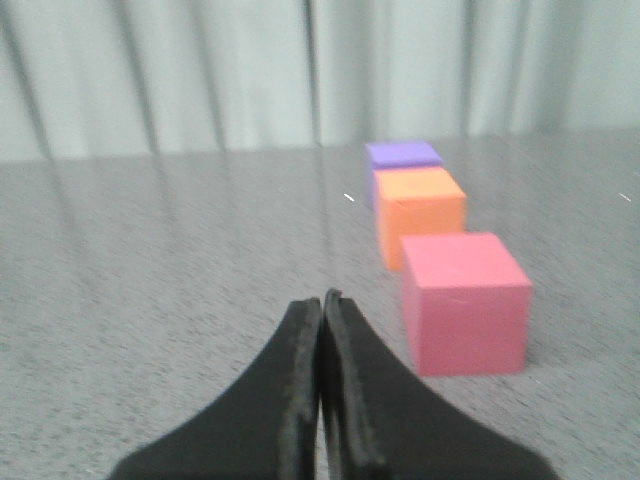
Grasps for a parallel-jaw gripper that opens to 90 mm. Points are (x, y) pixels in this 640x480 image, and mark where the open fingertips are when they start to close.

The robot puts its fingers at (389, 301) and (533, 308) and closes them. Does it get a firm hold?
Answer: Yes

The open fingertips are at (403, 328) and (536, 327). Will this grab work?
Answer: Yes

